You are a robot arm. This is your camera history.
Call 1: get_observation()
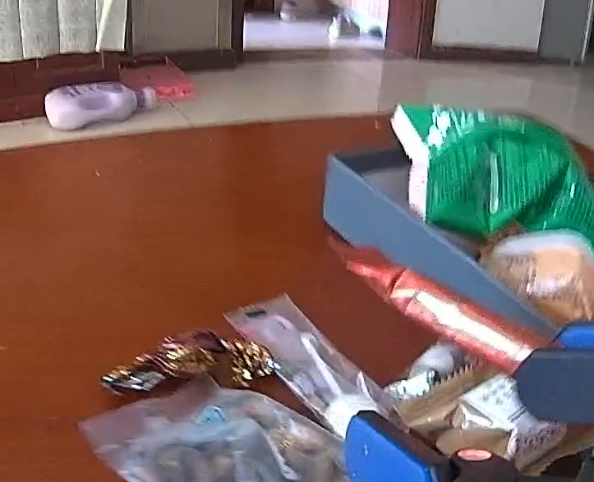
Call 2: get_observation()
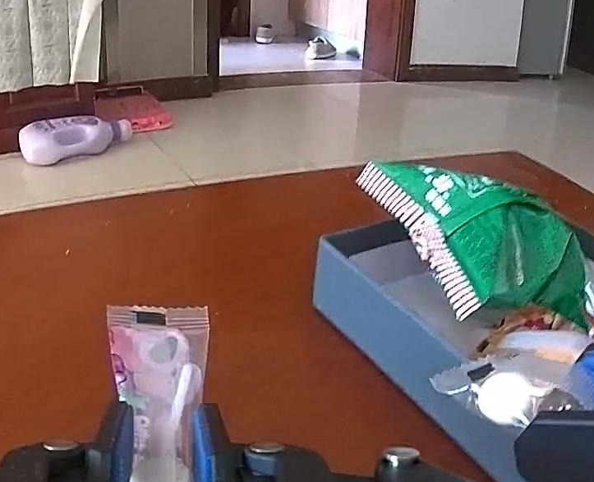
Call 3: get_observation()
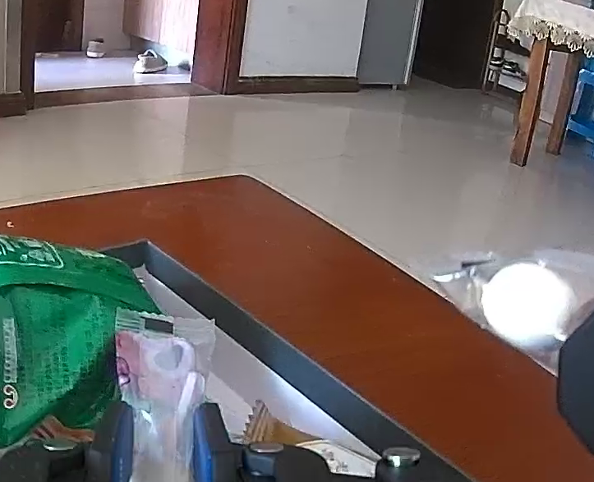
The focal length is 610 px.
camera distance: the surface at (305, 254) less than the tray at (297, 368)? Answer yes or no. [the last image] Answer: No.
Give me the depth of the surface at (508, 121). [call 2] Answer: 2511 mm.
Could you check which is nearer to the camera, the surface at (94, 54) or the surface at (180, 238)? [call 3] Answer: The surface at (180, 238).
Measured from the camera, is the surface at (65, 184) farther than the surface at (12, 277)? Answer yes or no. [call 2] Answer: Yes.
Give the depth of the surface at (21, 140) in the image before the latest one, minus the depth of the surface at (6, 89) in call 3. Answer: -393 mm.
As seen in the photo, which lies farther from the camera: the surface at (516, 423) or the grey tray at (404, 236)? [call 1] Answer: The grey tray at (404, 236).
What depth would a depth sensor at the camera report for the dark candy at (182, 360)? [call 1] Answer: 238 mm.
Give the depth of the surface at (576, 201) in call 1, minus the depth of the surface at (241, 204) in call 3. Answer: -160 mm.
